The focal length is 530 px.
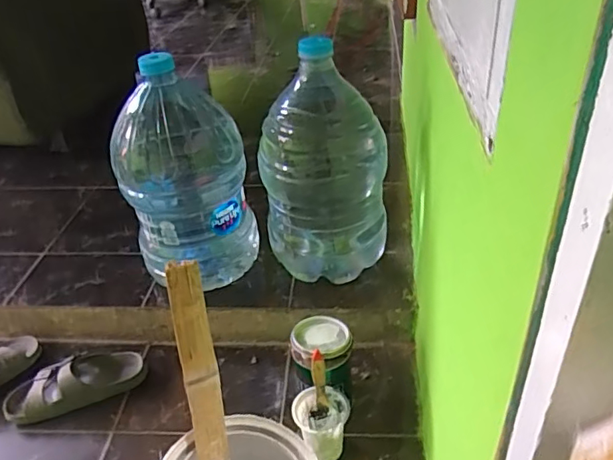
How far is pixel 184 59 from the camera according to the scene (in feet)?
8.545

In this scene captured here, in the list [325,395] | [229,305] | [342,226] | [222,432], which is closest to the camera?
[222,432]

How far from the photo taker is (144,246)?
111.1 centimetres

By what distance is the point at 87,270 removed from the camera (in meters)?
1.232

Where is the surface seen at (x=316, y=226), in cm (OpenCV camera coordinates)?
(1.9, -0.7, 100.5)

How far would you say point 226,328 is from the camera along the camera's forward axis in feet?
3.606

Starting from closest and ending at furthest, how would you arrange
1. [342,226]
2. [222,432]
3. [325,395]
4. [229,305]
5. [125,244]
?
[222,432], [325,395], [342,226], [229,305], [125,244]

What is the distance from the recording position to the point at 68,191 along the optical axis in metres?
1.548

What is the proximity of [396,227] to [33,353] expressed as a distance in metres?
0.839

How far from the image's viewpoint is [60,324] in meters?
1.154

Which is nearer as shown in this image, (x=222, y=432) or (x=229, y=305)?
(x=222, y=432)

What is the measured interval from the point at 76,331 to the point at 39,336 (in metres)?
0.088

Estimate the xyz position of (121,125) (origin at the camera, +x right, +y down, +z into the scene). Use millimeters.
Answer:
(-352, -199, 1013)

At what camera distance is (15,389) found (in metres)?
1.019

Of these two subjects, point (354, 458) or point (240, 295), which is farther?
point (240, 295)

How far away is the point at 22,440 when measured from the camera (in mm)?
966

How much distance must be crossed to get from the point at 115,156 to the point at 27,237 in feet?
1.665

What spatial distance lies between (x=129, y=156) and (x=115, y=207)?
41.3cm

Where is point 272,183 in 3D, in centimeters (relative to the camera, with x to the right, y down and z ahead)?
(-6.5, -9.1, 102.6)

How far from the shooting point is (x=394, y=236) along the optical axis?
4.032ft

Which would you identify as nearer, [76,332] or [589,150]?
[589,150]

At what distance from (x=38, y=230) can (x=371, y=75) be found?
4.522 ft

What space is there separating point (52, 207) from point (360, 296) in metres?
0.932
